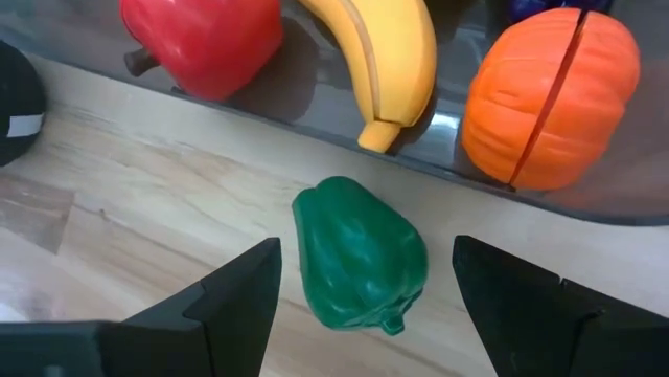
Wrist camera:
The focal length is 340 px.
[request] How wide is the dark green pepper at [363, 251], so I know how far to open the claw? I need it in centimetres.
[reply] 4.2 cm
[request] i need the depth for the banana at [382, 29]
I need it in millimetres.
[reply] 113 mm
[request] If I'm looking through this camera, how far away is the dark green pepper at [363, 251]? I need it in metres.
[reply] 0.105 m
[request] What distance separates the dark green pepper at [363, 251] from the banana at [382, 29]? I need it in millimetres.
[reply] 73 mm
